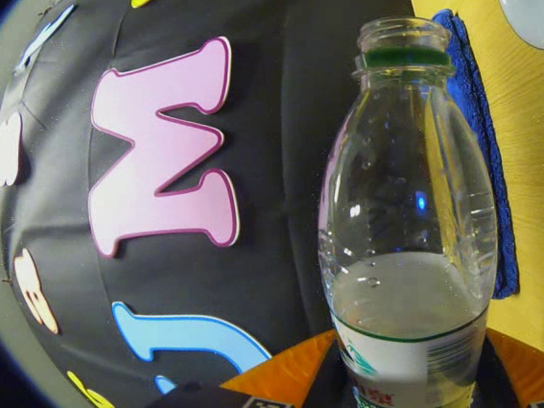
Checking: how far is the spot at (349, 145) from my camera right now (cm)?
8.4 centimeters

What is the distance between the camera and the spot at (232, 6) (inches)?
16.8 inches

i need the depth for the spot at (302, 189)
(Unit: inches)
16.3 inches

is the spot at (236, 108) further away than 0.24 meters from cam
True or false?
True

